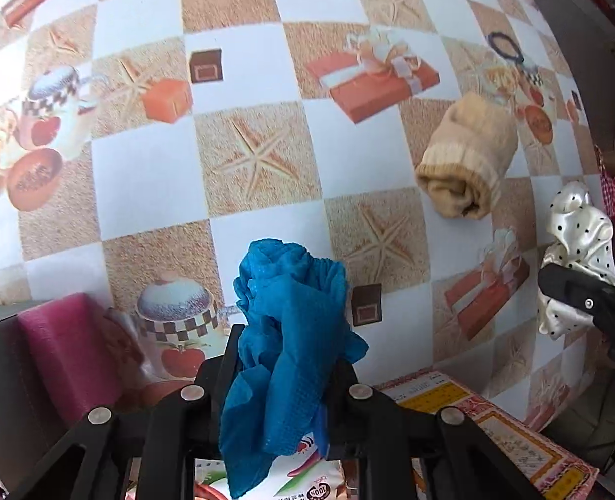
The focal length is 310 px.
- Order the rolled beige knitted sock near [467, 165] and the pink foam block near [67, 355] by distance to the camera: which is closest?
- The pink foam block.
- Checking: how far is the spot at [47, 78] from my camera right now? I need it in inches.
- 5.1 inches.
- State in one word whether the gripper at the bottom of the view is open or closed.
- Open
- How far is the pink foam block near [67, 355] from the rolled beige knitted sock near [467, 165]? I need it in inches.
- 8.8 inches.
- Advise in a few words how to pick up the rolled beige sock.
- Pinch it gently around the middle.
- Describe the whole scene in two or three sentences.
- A table with a checkered covering printed with starfish, gift boxes and crockery is seen from above. A crumpled blue cloth-like item is at the black gripper, with a pink block to the left, a rolled beige sock to the upper right and a white polka-dot fabric item at the right edge. Colourful printed packaging lies along the bottom.
